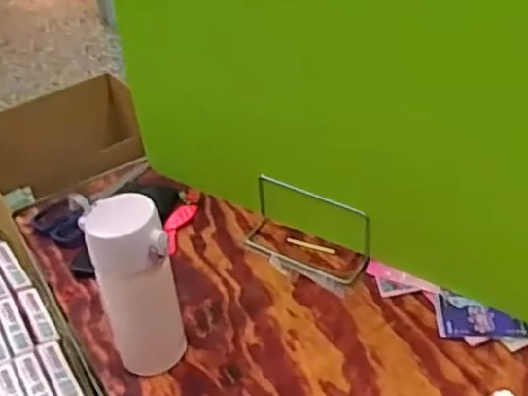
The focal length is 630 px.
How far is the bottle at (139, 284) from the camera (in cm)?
60.3
